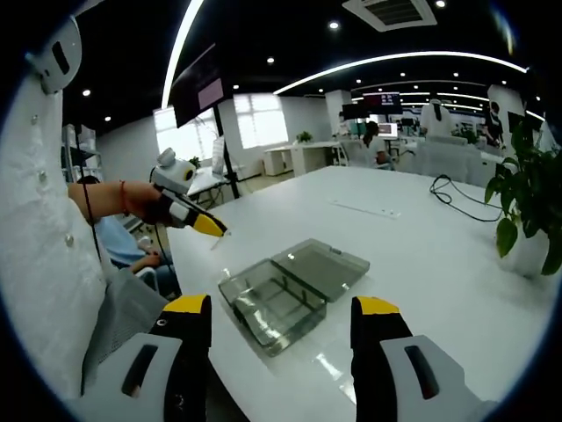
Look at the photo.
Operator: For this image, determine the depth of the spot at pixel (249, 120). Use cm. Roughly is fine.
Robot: Approximately 502 cm
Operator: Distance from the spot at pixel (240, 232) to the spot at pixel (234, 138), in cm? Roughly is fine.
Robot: Approximately 501 cm
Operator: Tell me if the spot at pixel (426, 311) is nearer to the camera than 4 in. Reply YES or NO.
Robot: NO
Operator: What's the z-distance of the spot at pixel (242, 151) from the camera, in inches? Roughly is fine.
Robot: Approximately 202 in
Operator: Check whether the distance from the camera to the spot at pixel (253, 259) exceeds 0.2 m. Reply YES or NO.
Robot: YES
